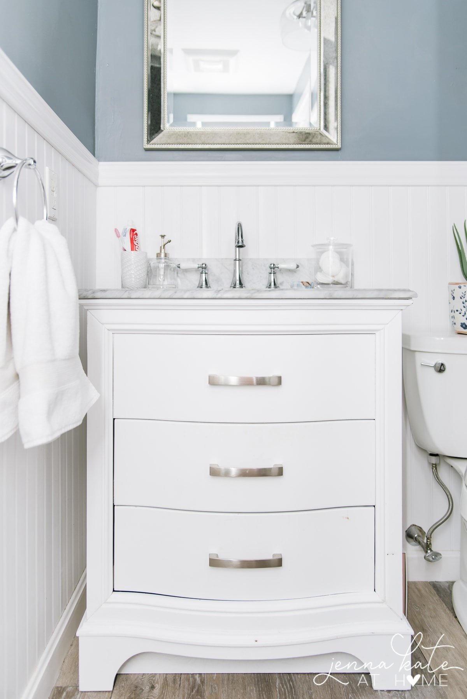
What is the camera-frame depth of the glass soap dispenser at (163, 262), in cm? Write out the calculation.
Opposite edges: (163, 234), (163, 288)
Actual size parallel to the image plane ~ 17.4 cm
Apparent size = 288 - 234 = 54 px
Focal length ~ 420 px
Distance from the camera = focal length * actual size / apparent size = 420 * 17.4 / 54 = 135.3 cm
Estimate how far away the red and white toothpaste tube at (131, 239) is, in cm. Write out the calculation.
Opposite edges: (130, 226), (130, 251)
Actual size parallel to the image plane ~ 7.6 cm
Apparent size = 251 - 226 = 25 px
Distance from the camera = focal length * actual size / apparent size = 420 * 7.6 / 25 = 127.7 cm
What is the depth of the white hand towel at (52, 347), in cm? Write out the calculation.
Opposite edges: (46, 220), (46, 444)
Actual size parallel to the image plane ~ 37.0 cm
Apparent size = 444 - 220 = 224 px
Distance from the camera = focal length * actual size / apparent size = 420 * 37.0 / 224 = 69.4 cm
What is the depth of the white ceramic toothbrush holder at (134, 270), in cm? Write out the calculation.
Opposite edges: (133, 251), (133, 289)
Actual size parallel to the image plane ~ 11.5 cm
Apparent size = 289 - 251 = 38 px
Distance from the camera = focal length * actual size / apparent size = 420 * 11.5 / 38 = 127.1 cm
